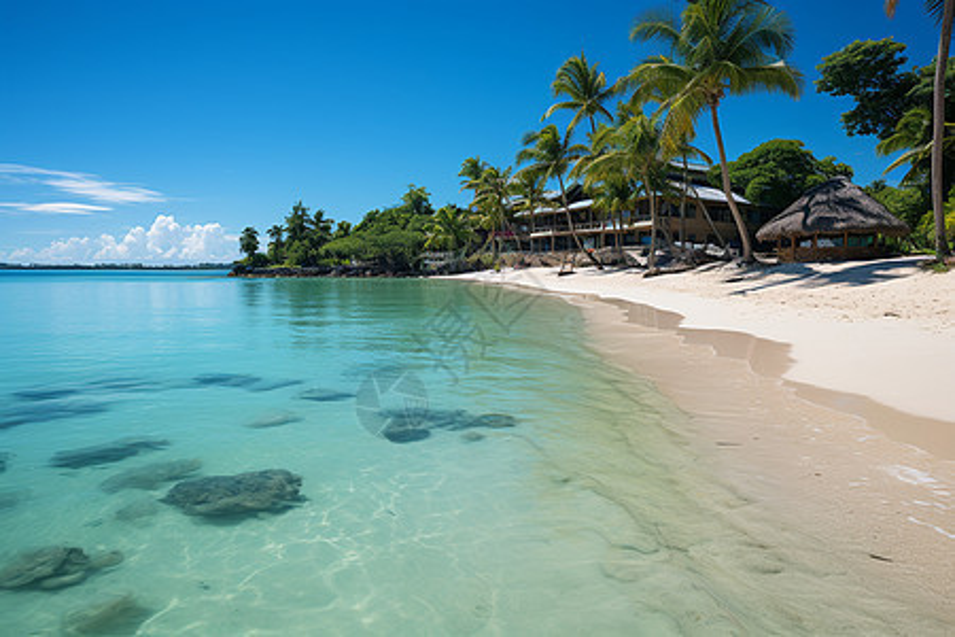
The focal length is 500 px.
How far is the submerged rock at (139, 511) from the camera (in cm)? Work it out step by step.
Opposite edges: (113, 515), (158, 504)
Actual span ~ 38.7 cm
Span in the image = sqrt((158 - 113)**2 + (515 - 504)**2) = 46 px
Depth = focal length * actual span / span in the image = 500 * 38.7 / 46 = 420.7 cm
